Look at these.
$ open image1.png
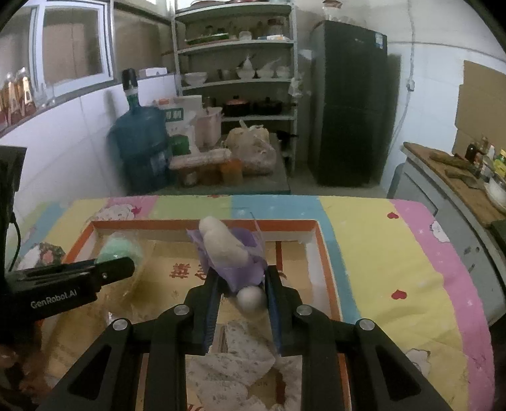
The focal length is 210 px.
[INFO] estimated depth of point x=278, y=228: 0.216 m
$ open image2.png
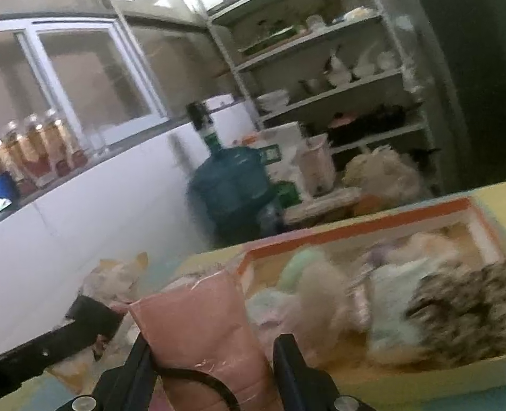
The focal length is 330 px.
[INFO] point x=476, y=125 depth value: 1.454 m
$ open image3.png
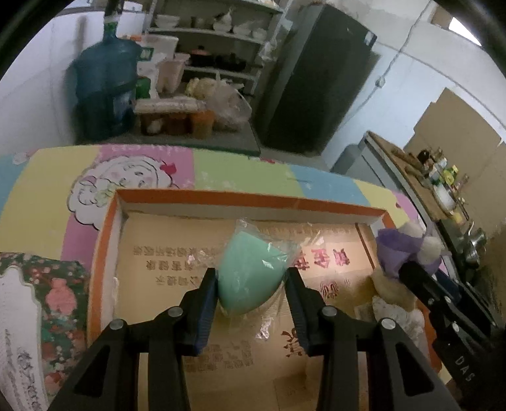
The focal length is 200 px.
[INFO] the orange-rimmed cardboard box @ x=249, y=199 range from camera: 0.164 m
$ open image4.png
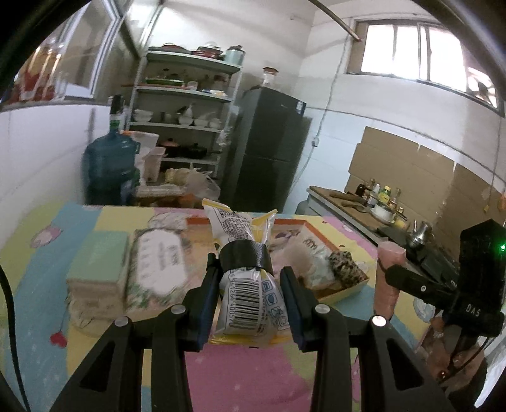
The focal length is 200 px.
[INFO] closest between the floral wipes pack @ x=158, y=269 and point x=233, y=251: point x=233, y=251
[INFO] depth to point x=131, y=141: 0.758 m
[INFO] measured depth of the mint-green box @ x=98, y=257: 0.160 m
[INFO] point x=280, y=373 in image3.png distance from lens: 0.102 m
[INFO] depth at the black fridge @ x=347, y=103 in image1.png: 1.372 m
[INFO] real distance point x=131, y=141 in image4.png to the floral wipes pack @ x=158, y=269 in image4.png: 0.868 m
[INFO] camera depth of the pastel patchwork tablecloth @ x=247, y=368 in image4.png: 0.165 m
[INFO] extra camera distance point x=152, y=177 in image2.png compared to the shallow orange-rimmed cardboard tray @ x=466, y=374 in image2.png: 0.855 m
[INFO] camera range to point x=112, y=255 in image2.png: 0.766 m
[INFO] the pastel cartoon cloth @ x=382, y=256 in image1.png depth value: 0.201 m
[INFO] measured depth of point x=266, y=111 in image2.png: 2.012 m
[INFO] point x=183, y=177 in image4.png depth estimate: 1.151 m
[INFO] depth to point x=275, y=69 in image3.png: 1.550 m
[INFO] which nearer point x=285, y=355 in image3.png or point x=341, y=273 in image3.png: point x=285, y=355 in image3.png
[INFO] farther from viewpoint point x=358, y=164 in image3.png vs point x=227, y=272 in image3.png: point x=358, y=164 in image3.png
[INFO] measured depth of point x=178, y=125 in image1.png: 1.080 m
